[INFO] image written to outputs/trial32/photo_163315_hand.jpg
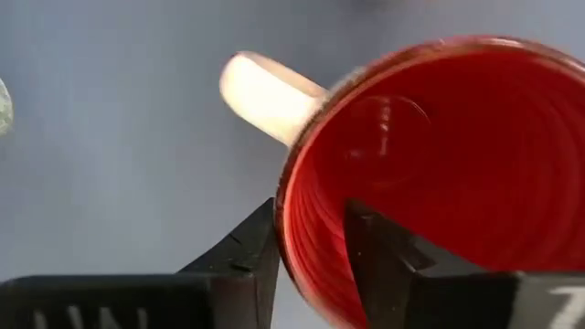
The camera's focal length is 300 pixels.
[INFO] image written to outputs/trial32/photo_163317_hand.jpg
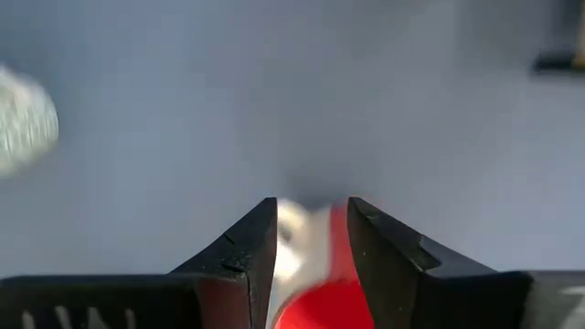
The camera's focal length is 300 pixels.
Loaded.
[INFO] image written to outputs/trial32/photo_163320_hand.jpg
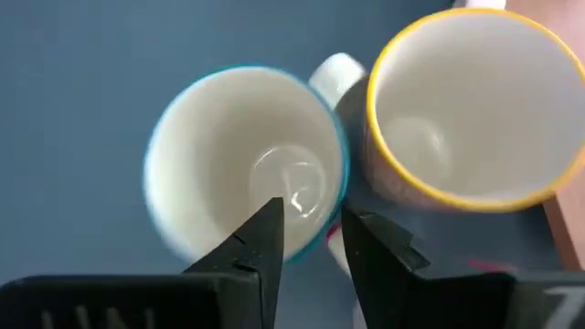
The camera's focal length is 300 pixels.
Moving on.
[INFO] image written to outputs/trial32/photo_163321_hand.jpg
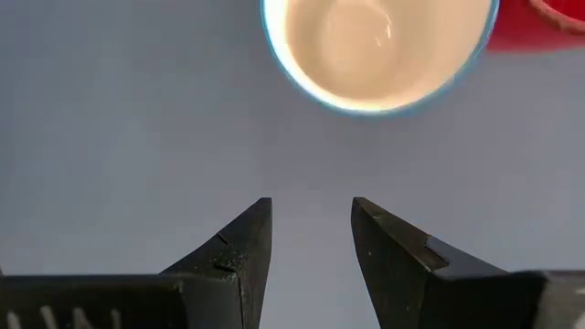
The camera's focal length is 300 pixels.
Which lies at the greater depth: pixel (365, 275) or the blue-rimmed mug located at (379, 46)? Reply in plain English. I think the blue-rimmed mug located at (379, 46).
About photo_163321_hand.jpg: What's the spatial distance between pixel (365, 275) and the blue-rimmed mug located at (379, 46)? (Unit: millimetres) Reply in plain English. The distance is about 162 mm.
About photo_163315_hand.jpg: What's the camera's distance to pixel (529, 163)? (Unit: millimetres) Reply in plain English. I'd say 105 mm.
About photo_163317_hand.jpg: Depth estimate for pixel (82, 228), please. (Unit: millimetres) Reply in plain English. Roughly 272 mm.
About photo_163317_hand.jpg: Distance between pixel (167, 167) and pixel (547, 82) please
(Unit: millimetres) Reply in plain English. I'd say 298 mm.
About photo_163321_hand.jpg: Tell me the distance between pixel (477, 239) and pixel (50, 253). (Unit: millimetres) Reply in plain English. It's about 379 mm.
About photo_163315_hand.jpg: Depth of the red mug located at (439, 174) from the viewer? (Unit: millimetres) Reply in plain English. I'd say 133 mm.
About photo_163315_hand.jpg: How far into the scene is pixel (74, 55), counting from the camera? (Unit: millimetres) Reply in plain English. Depth: 186 mm.
